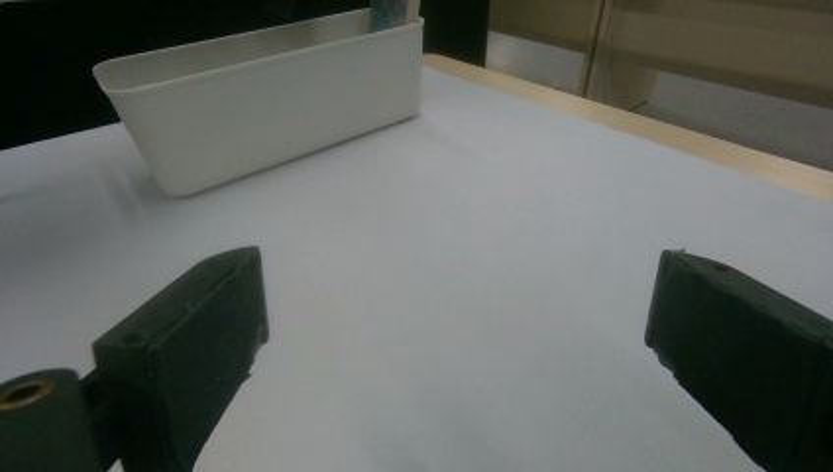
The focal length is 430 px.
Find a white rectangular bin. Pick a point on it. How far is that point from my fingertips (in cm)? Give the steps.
Where the fingertips would meet: at (449, 260), depth ≈ 11.2 cm
White rectangular bin: at (232, 103), depth ≈ 33.5 cm
Ahead = object depth - fingertip depth = 33.5 - 11.2 = 22.3 cm
Right of the fingertips ≈ -15.3 cm
Down from the fingertips ≈ -11.1 cm
Total distance = sqrt(ahead^2 + right^2 + down^2) = sqrt(22.3^2 + (-15.3)^2 + (-11.1)^2) = 29.2 cm
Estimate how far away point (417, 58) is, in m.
0.42
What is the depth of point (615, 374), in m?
0.21
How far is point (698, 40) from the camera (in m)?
1.40
